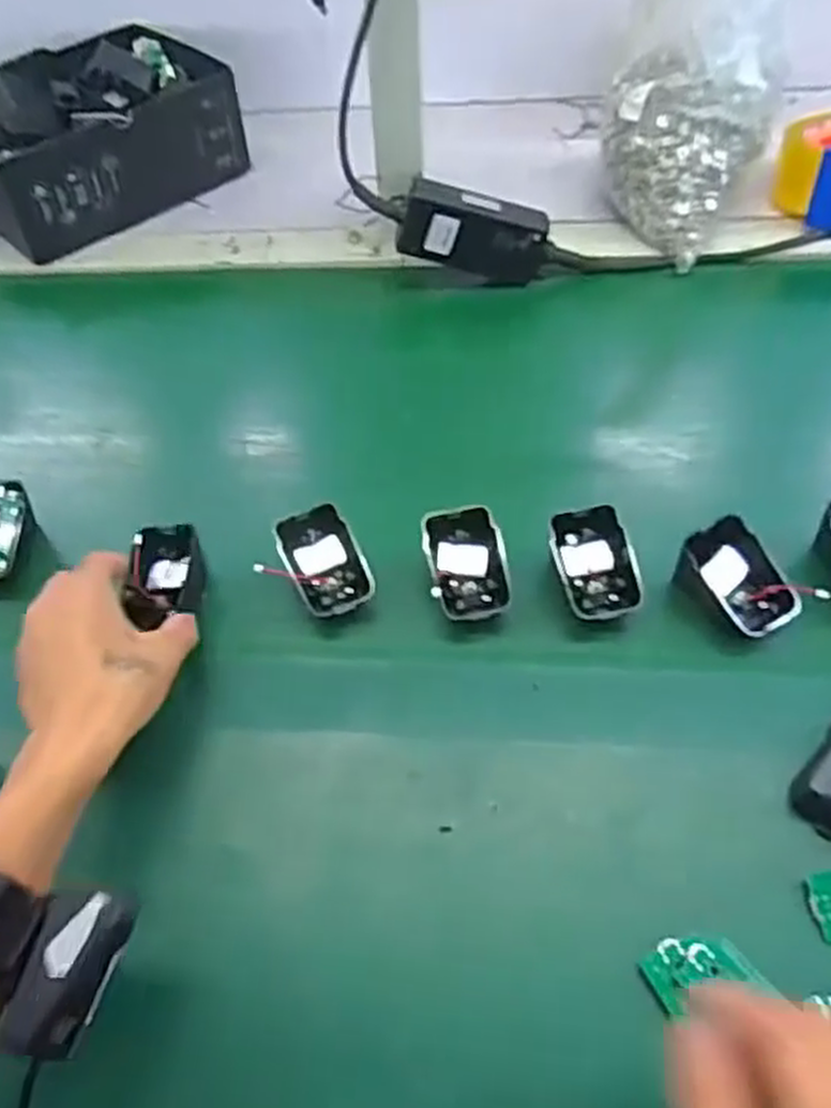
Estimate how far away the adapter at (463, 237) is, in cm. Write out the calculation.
Edges: (402, 215), (547, 255)
Actual size ≈ 11.9 cm
Size in pixels = √((547 − 402)² + (255 − 215)²) = 150 px
Focal length ≈ 840 px
Distance = focal length × actual size ÷ size in pixels = 840 × 11.9 ÷ 150 = 66.6 cm
